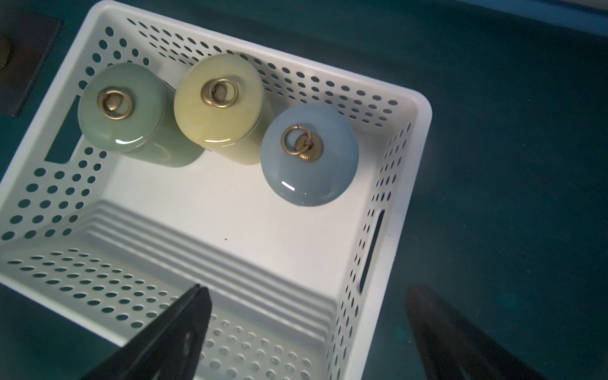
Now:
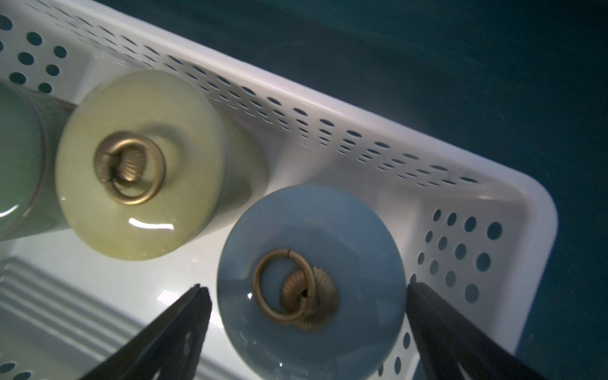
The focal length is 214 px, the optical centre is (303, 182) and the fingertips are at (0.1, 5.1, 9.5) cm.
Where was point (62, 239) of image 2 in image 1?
[141, 179]
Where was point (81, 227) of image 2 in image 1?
[194, 124]
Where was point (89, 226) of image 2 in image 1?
[199, 123]
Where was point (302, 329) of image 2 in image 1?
[302, 159]
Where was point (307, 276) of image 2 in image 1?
[308, 136]
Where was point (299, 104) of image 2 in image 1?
[300, 68]
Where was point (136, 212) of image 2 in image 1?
[223, 114]
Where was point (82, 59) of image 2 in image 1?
[156, 66]
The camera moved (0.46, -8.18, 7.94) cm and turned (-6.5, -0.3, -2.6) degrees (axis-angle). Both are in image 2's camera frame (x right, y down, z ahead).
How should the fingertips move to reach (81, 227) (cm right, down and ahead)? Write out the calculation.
In image 1: (194, 124)
Lens distortion: small, but non-square pixels can throw off triangulation
Depth by eye: about 8.9 cm
Right of the camera = (x - centre x) * depth / focal length = (81 - 303) * 8.9 / 214 = -9.2 cm
Down from the camera = (y - centre y) * depth / focal length = (227 - 182) * 8.9 / 214 = 1.9 cm
From the fingertips = (right, down, depth) - fingertips = (-9.2, 1.9, 8.9) - (0.1, 5.1, 9.5) = (-9.3, -3.2, -0.6) cm
Would the fingertips close on that exact spot? no
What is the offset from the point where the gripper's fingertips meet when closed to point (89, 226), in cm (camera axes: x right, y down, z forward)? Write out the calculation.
In image 1: (199, 123)
Lens distortion: small, but non-square pixels can throw off triangulation
Depth by eye: about 8.9 cm
Right of the camera = (x - centre x) * depth / focal length = (89 - 303) * 8.9 / 214 = -8.9 cm
Down from the camera = (y - centre y) * depth / focal length = (226 - 182) * 8.9 / 214 = 1.8 cm
From the fingertips = (right, down, depth) - fingertips = (-8.9, 1.8, 8.9) - (0.1, 5.1, 9.5) = (-9.0, -3.3, -0.6) cm
Would the fingertips close on that exact spot? no
